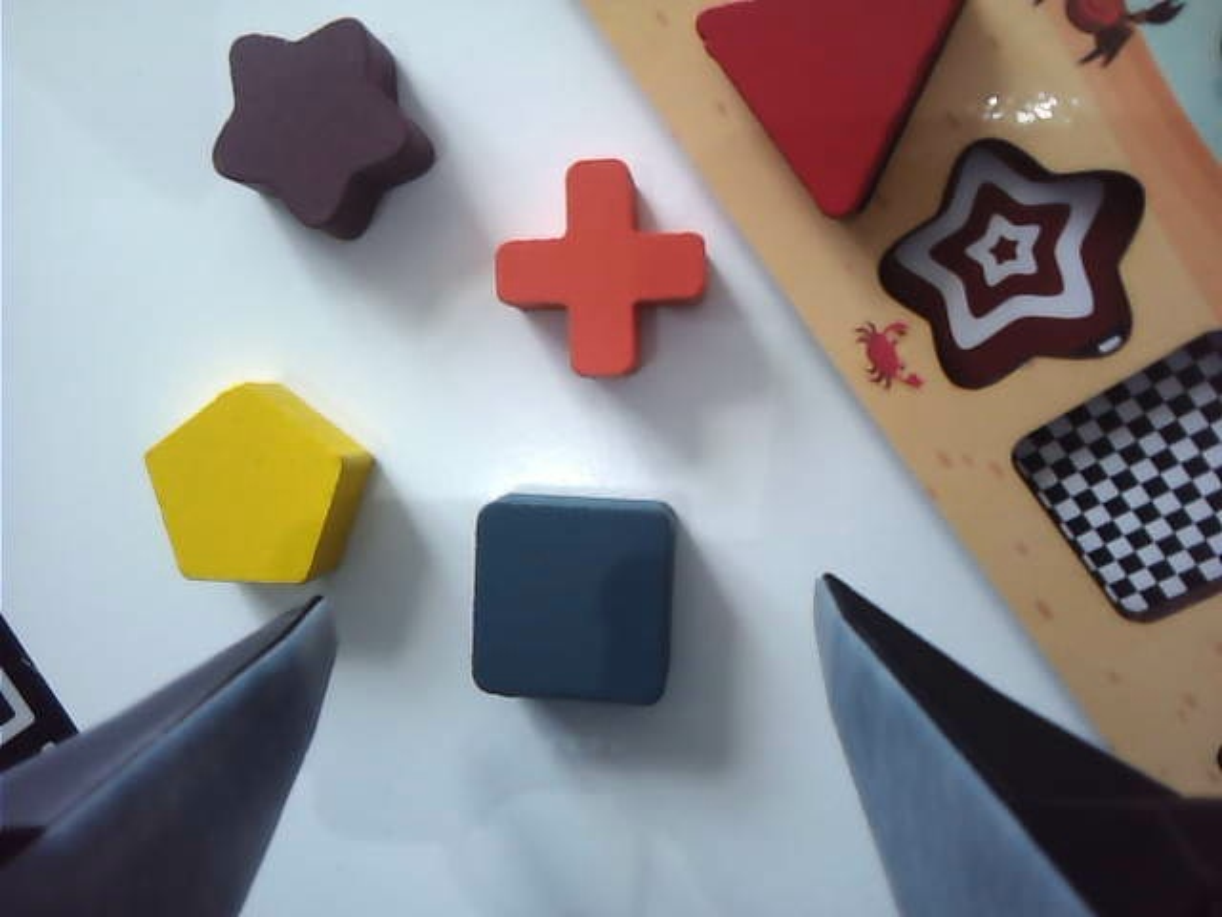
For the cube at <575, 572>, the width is 0.04 m.
